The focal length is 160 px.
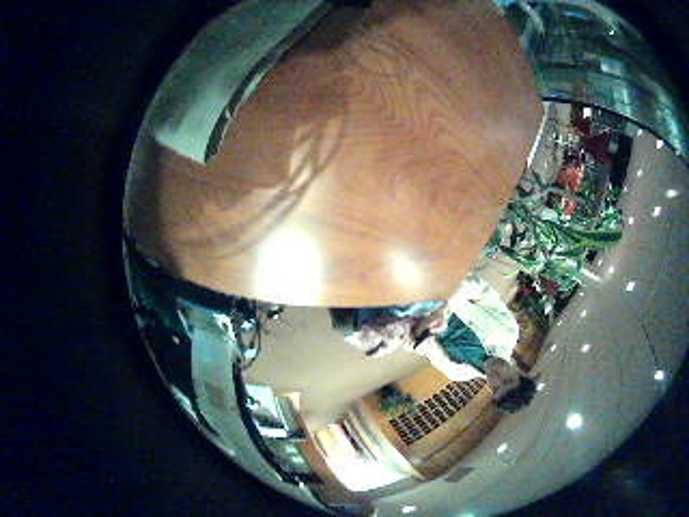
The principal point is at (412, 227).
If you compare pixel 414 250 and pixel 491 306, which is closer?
pixel 414 250

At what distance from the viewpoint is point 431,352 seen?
0.713 meters

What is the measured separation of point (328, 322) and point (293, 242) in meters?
1.446

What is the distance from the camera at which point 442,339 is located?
721 mm

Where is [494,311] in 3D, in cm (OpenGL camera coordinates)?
(39.9, -41.3, -69.0)

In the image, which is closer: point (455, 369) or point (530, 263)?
point (455, 369)

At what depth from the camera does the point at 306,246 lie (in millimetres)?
147

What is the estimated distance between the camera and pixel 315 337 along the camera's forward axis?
3.780ft

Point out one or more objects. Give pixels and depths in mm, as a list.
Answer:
- table (367, 151): 144 mm

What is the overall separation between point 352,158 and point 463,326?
0.844m

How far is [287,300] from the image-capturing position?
0.153m

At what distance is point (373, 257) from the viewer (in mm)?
202

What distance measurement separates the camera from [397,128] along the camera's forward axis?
5.88 inches

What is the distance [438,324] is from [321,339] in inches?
53.43

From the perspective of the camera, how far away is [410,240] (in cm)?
22.6

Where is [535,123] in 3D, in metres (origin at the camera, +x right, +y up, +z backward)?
(0.314, 0.267, -0.304)

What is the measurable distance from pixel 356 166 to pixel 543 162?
331.3 centimetres

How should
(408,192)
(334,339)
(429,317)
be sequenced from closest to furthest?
1. (408,192)
2. (429,317)
3. (334,339)
